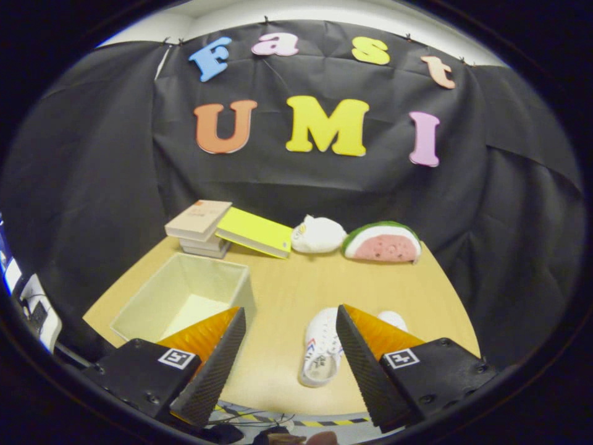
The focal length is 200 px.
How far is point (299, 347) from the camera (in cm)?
35.1
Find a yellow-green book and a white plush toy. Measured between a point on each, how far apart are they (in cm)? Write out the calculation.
Yellow-green book: at (256, 232), depth ≈ 67.3 cm
White plush toy: at (317, 235), depth ≈ 66.0 cm
Gap across the image ≈ 20.9 cm
Depth gap = 67.3 - 66.0 = 1.3 cm
Straight-line distance = √(gap across the image² + depth gap²) = √(20.9² + 1.3²) = 20.9 cm
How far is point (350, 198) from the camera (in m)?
0.88
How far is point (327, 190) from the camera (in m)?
0.88
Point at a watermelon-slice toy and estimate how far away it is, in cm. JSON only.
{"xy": [383, 242], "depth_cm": 62.0}
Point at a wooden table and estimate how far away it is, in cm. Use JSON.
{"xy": [301, 284], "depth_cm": 55.9}
